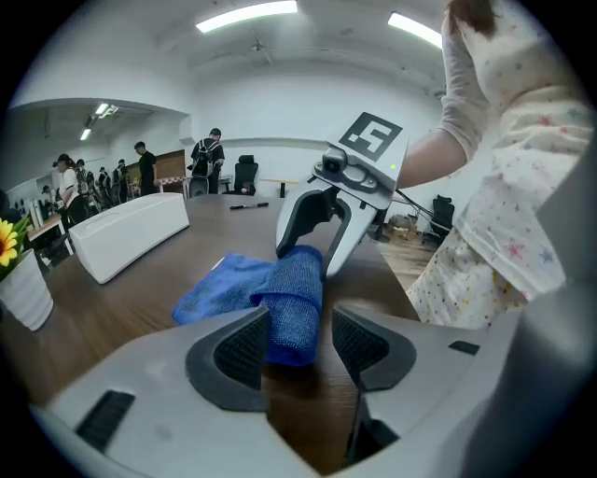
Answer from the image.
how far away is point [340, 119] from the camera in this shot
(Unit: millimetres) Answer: 1959
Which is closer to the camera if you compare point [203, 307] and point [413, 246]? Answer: point [203, 307]
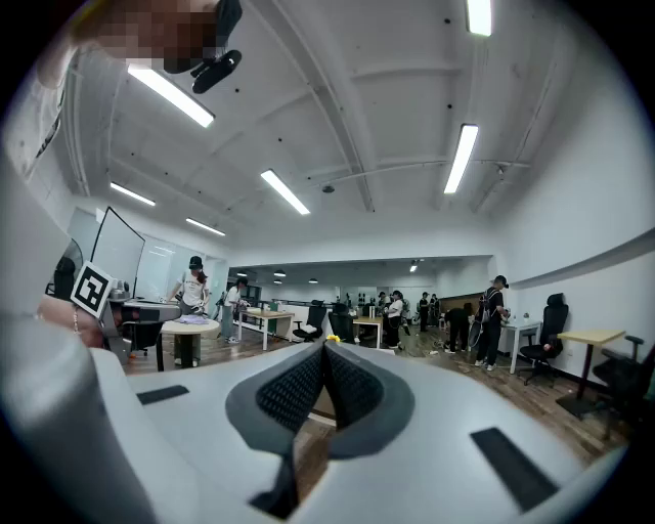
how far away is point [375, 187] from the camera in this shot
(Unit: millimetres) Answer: 2816
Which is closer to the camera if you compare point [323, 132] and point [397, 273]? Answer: point [323, 132]
